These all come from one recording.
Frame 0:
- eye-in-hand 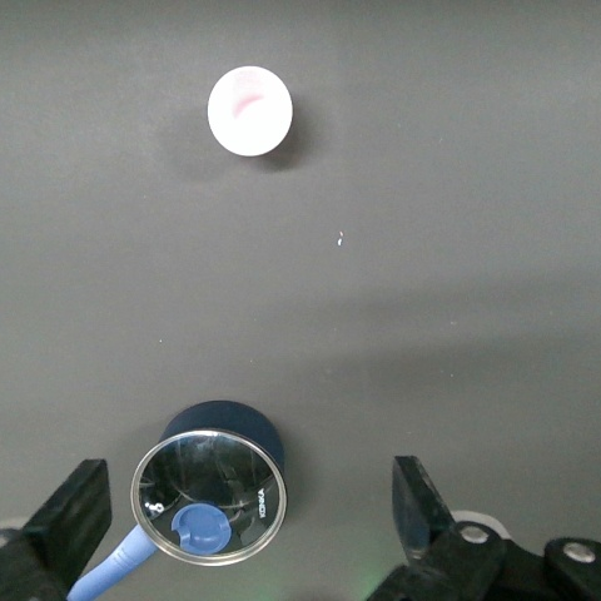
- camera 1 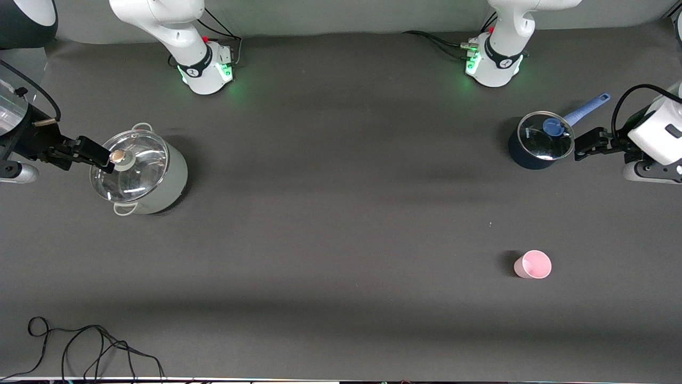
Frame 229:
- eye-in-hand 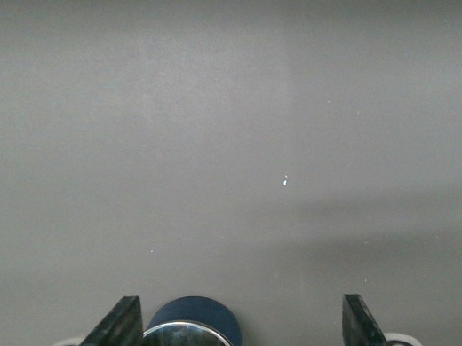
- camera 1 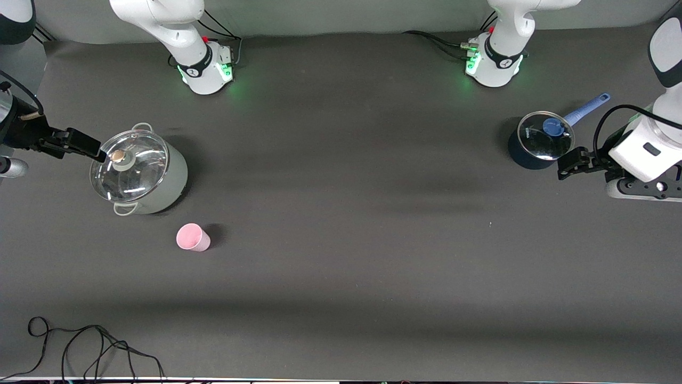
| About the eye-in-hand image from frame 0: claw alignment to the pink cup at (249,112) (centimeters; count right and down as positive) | -2.2, -22.1 |
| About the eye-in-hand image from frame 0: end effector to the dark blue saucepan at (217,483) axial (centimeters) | 37.5 |
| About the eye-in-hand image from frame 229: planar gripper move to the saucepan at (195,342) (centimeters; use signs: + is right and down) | -9.2, +19.4 |
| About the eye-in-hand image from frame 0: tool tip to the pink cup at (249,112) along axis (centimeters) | 32.0 |
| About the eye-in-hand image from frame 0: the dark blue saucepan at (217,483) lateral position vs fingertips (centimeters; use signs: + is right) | -6.6 |
